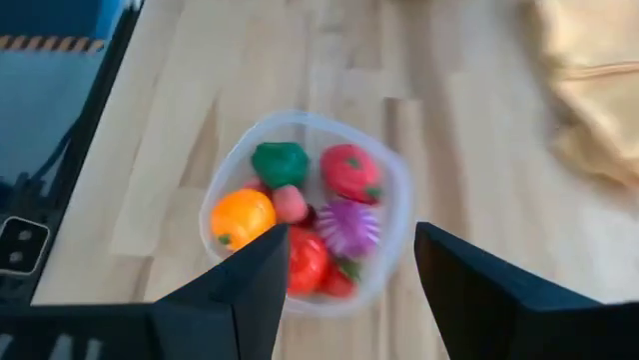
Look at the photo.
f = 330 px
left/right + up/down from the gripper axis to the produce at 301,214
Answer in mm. 32 mm left, then 68 mm down
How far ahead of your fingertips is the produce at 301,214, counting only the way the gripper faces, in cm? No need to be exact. 15 cm
